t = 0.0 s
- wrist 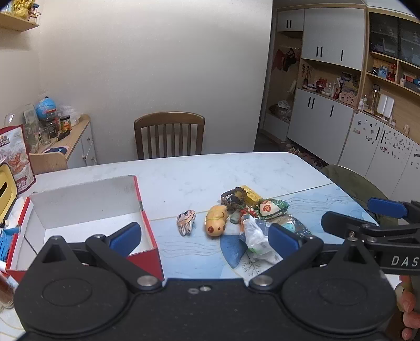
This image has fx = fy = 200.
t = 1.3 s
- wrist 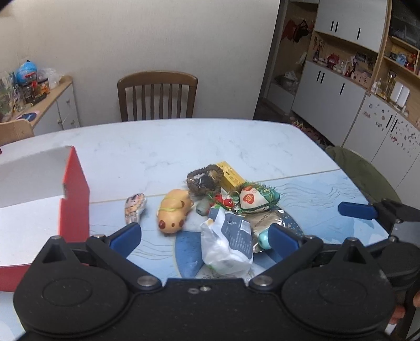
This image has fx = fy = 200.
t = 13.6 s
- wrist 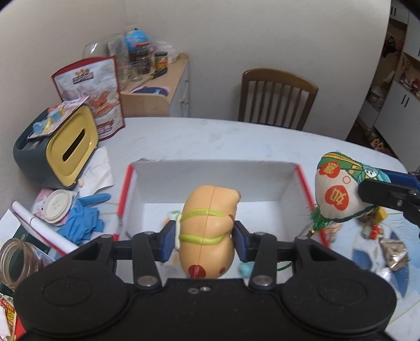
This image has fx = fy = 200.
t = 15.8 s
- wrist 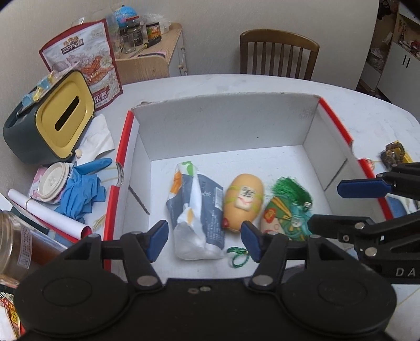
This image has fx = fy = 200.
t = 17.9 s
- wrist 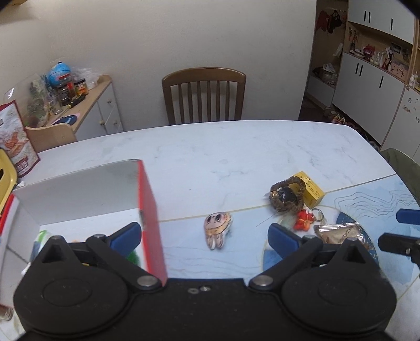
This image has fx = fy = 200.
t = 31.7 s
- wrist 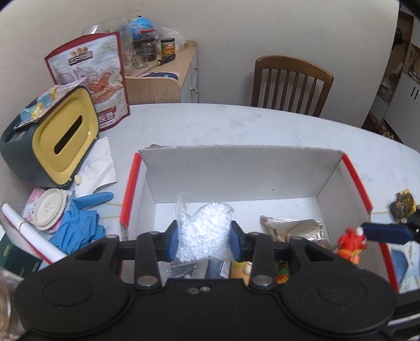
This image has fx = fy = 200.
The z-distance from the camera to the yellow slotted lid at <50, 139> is 237 millimeters.
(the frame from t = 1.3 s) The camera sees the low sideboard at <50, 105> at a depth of 583 millimeters.
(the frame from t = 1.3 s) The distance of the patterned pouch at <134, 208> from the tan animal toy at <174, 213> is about 67 millimeters.
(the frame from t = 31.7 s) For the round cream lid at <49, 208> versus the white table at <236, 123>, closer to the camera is the round cream lid.
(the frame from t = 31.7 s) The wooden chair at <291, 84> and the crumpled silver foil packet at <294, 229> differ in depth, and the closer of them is the crumpled silver foil packet.
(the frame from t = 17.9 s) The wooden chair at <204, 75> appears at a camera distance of 925 millimeters.
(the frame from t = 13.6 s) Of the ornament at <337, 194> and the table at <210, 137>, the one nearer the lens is the ornament.
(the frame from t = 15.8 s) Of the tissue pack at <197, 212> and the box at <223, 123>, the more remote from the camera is the box.
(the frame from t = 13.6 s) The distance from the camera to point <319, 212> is 157 millimeters.
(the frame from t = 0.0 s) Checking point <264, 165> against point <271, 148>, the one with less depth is point <264, 165>.
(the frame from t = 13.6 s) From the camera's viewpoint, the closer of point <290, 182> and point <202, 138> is point <290, 182>.
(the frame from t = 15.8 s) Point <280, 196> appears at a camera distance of 232 millimeters.
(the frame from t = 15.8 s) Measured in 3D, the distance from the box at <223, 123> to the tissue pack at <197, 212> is 138 millimeters.
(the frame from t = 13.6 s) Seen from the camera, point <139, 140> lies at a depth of 490 millimeters.
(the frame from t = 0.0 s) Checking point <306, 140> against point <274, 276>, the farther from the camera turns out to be point <306, 140>.
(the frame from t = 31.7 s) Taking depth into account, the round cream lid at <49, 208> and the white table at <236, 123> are 418 millimeters apart.
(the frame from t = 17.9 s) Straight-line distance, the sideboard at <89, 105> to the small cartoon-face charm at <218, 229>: 718 millimeters.
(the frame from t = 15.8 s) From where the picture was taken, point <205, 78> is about 468 millimeters away.
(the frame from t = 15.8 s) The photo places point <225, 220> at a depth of 221 millimeters.
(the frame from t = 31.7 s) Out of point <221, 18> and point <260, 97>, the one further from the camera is point <260, 97>.
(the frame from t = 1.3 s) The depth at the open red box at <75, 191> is 253 millimeters.
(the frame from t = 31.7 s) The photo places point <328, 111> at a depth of 1083 millimeters.
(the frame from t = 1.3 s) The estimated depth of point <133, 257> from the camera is 266 millimeters.
